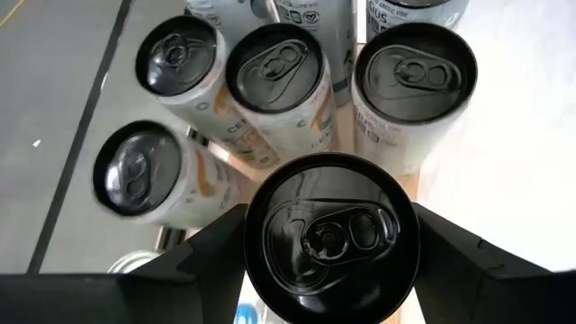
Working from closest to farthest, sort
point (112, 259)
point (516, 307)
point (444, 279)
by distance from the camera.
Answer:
point (516, 307)
point (444, 279)
point (112, 259)

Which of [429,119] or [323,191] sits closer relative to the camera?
[323,191]

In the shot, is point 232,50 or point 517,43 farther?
point 517,43

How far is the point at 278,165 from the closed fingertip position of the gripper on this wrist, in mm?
198

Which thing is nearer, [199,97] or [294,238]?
[294,238]

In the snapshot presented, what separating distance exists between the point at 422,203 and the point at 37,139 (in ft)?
6.471

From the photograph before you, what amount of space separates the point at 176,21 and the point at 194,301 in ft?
0.549

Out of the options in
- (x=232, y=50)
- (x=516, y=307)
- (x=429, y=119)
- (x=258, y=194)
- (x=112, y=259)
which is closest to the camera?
(x=516, y=307)

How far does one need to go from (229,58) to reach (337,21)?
7.9cm

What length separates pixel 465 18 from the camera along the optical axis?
1.146 feet

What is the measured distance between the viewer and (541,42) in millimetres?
321

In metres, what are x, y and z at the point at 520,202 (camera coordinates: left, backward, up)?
(-0.227, -0.284, -0.037)

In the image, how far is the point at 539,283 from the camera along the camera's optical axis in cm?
5.1

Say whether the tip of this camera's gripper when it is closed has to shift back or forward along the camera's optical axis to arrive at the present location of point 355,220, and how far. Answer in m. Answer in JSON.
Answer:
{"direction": "back", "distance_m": 0.020}

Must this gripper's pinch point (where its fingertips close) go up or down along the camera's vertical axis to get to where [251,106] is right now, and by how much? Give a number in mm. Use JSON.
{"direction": "up", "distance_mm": 49}

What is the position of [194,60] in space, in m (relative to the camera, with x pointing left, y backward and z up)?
(0.054, -0.165, 0.059)

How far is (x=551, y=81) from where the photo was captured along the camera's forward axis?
30.8 cm

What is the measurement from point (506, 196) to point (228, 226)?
1.018 ft

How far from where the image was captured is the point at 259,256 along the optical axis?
92 mm

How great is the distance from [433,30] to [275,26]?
7.9 centimetres

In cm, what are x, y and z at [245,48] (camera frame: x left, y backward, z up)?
(2.5, -15.8, 6.4)

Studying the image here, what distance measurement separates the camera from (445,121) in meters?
0.132

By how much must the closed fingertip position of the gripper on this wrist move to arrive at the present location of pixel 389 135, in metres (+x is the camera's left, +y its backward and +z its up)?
(-0.039, -0.035, 0.034)

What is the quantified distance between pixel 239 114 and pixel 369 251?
14.2 centimetres

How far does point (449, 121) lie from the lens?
0.133 metres

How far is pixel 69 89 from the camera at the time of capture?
63.30 inches

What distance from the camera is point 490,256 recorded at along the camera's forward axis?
2.57 inches
